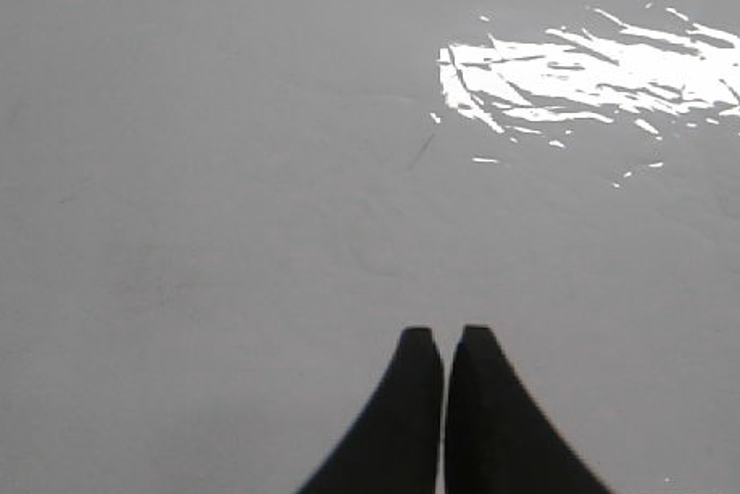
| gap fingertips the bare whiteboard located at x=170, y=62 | 0.21 meters |
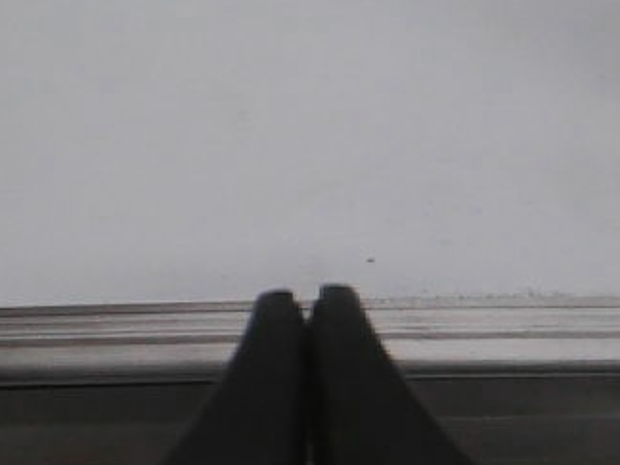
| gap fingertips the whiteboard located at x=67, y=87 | 0.19 meters |
